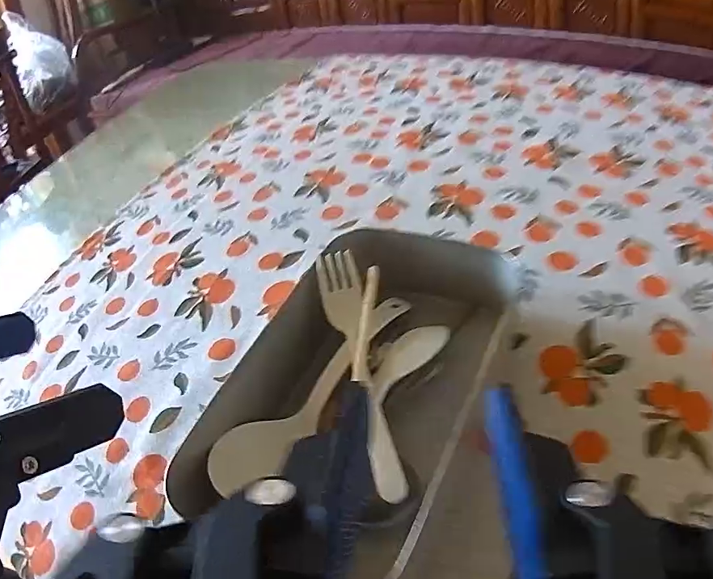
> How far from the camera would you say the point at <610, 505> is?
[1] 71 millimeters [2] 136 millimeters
[1] 71 millimeters
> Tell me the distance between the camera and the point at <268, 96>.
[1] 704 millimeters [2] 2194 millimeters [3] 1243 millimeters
[1] 704 millimeters
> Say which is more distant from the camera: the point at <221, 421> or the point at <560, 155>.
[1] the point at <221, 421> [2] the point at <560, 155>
[2] the point at <560, 155>
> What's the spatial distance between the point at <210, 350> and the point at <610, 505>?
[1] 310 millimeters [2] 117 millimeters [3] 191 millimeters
[1] 310 millimeters
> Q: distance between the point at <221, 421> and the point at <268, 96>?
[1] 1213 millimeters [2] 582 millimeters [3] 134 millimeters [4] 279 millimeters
[2] 582 millimeters
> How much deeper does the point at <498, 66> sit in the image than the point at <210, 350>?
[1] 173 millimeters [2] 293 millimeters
[2] 293 millimeters
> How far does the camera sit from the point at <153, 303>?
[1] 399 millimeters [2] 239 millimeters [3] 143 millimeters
[1] 399 millimeters
